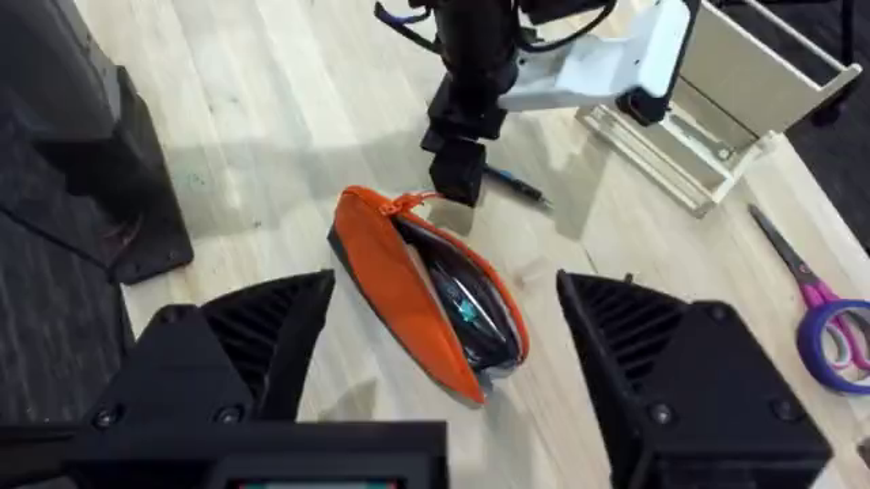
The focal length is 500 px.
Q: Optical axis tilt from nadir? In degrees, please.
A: 18°.
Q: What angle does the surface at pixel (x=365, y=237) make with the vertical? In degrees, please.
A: 31°.
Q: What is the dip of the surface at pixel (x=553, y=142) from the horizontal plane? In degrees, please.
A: 0°.
